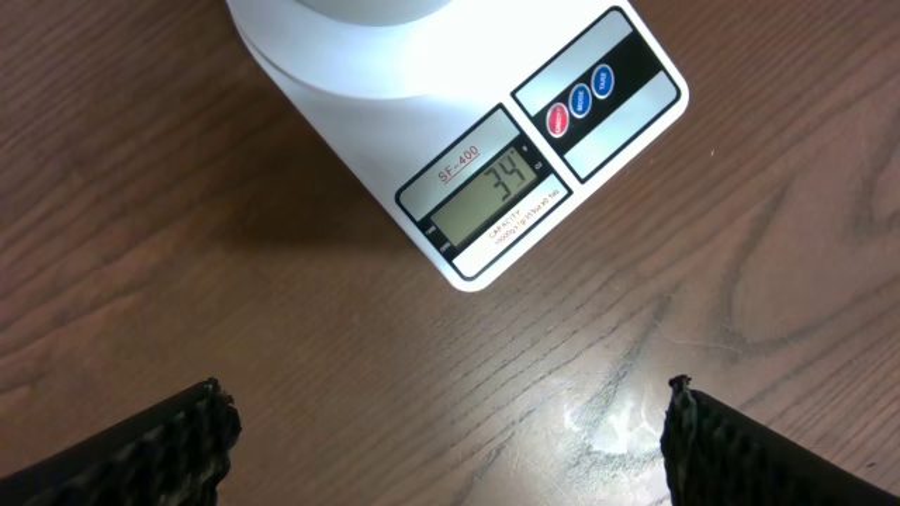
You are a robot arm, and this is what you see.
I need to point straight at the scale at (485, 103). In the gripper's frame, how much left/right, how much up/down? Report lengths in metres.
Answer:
Right 0.015 metres, up 0.041 metres
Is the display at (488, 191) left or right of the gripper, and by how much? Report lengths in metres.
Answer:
Right 0.017 metres
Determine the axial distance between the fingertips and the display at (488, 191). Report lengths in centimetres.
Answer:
13.7 centimetres
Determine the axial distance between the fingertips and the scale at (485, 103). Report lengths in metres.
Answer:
0.151 metres
